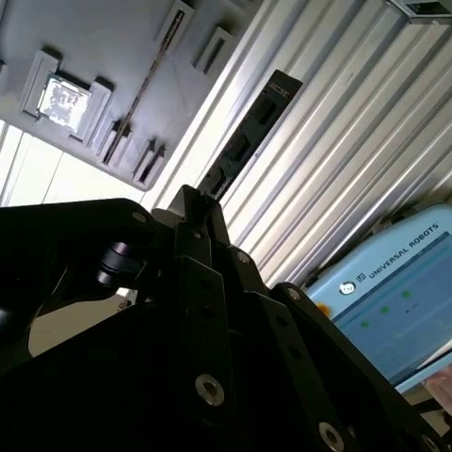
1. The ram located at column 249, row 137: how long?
about 5.2 centimeters
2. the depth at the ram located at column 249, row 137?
about 13.8 centimeters
